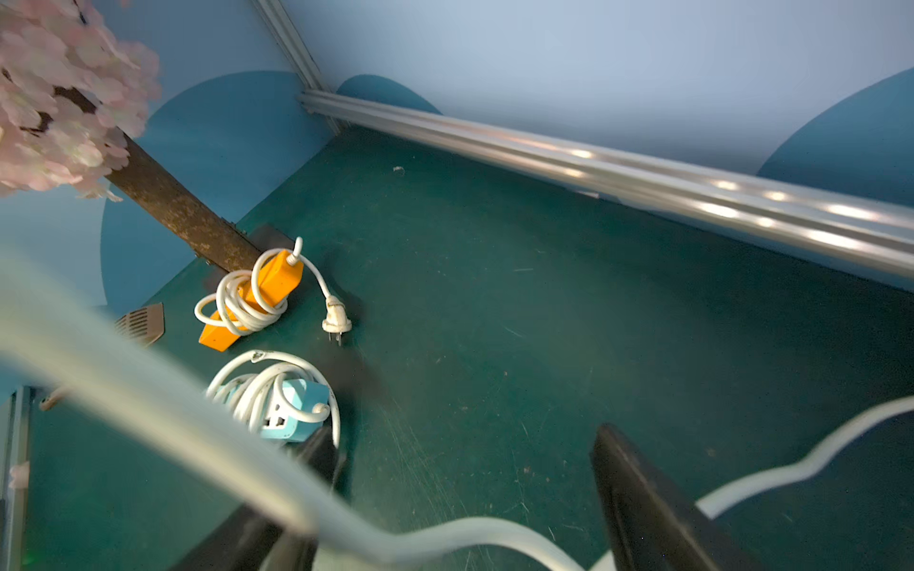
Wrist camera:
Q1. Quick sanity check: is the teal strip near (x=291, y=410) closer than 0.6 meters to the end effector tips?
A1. yes

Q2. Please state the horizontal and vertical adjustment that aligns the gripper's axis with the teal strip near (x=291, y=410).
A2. 0.155 meters left and 0.153 meters down

